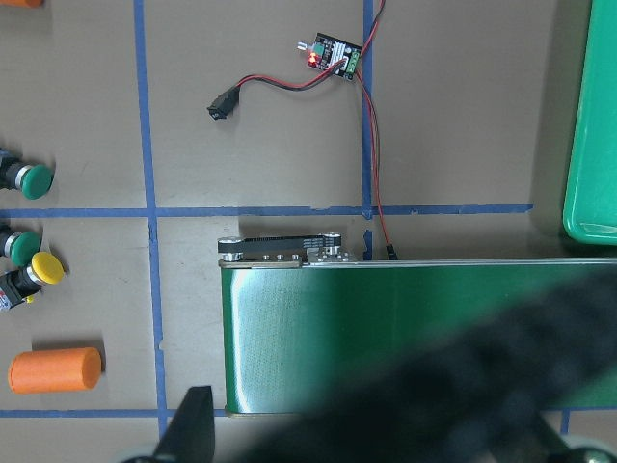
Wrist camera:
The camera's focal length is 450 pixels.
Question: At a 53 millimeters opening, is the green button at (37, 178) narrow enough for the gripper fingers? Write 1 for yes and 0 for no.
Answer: 1

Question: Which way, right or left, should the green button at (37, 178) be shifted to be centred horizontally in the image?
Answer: Right.

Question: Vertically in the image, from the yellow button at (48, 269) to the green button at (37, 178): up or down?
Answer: Up.

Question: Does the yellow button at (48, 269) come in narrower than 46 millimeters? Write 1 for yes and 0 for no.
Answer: 1

